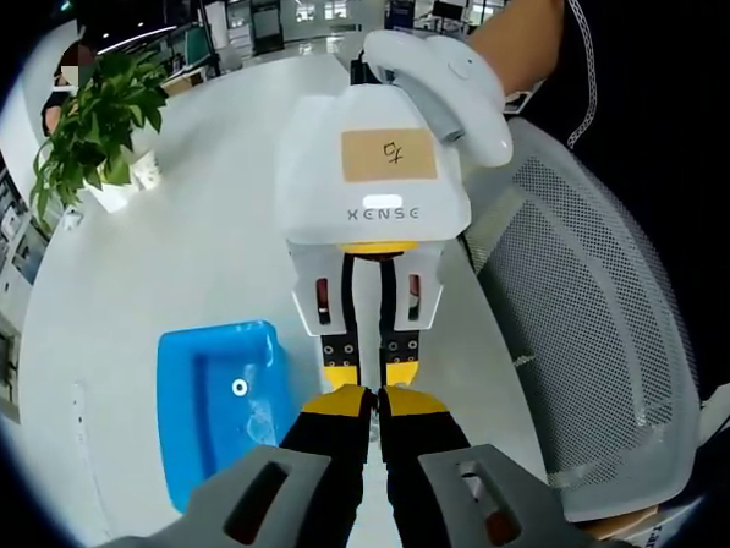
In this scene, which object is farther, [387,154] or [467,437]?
[467,437]

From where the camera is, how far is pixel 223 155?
42.2cm

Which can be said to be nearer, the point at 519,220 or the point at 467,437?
the point at 467,437

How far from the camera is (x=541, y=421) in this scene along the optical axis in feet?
0.640

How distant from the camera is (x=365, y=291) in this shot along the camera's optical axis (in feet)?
0.864

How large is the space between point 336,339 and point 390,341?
3.2 centimetres

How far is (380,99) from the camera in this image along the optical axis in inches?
2.54

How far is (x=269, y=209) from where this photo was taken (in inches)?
13.00

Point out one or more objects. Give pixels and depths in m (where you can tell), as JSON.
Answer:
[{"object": "blue container", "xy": [203, 428], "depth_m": 0.178}, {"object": "potted plant", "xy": [93, 121]}, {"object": "mesh office chair", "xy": [587, 344]}]

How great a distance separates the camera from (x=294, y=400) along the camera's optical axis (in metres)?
0.204

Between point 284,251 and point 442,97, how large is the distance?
0.259m

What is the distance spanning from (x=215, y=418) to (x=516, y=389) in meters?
0.289

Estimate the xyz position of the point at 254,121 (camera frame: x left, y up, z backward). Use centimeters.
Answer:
(26.8, 36.4, -50.4)

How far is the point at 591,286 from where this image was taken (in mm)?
175

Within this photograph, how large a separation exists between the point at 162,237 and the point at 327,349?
0.350 m

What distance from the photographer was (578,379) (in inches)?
6.66

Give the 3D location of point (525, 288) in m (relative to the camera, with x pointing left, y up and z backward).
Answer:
(-0.179, -0.016, -0.250)

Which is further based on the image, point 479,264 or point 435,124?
point 479,264
